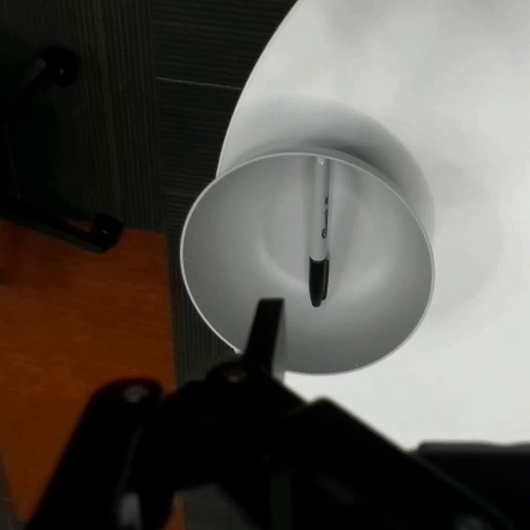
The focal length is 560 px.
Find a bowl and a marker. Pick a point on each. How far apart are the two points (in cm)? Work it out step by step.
Bowl: pixel (362, 327), depth ≈ 42.9 cm
Marker: pixel (320, 218), depth ≈ 39.4 cm
Difference in the image plane ≈ 8.8 cm
Depth difference = 42.9 − 39.4 = 3.5 cm
Distance = √(difference in the image plane² + depth difference²) = √(8.8² + 3.5²) = 9.5 cm
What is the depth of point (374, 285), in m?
0.435
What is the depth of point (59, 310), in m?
1.491
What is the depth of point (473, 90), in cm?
36.7
